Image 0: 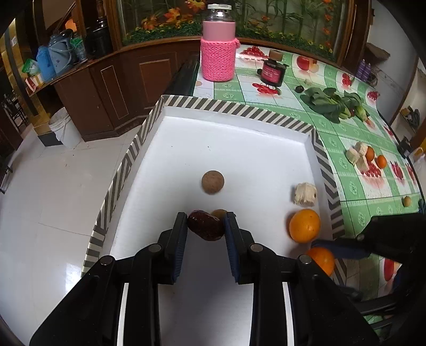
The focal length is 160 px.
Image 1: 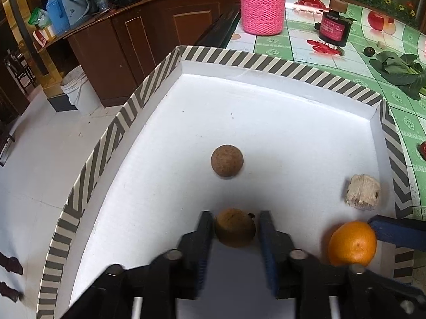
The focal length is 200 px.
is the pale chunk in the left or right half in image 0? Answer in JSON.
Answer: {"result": "right"}
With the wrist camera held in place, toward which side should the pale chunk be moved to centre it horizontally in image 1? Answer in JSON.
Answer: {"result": "left"}
